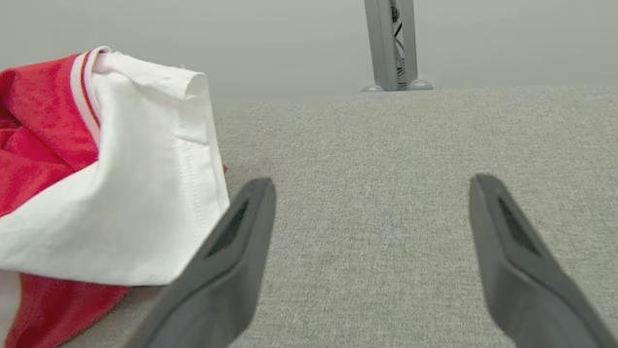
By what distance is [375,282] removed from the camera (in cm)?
22.4

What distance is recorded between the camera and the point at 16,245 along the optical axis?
0.192 meters

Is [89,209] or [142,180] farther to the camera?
[142,180]

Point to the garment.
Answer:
(64, 177)

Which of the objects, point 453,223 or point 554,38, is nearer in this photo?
point 453,223

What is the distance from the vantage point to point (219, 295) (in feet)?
0.265

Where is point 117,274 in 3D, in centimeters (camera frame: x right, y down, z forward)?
(-8.3, 4.4, 22.4)

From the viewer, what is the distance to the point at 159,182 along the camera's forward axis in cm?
25.4

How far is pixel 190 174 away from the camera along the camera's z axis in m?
0.274

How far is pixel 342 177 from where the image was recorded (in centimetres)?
29.8

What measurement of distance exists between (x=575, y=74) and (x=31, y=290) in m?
0.673

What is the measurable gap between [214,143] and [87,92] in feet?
0.227

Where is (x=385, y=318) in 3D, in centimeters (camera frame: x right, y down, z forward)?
(3.3, 6.2, 20.7)

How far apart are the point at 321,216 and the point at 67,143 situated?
134 mm

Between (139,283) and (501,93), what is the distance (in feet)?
0.969

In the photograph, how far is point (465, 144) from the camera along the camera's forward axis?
1.014 ft

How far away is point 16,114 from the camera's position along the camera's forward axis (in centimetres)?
26.1

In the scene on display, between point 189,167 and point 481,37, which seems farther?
point 481,37
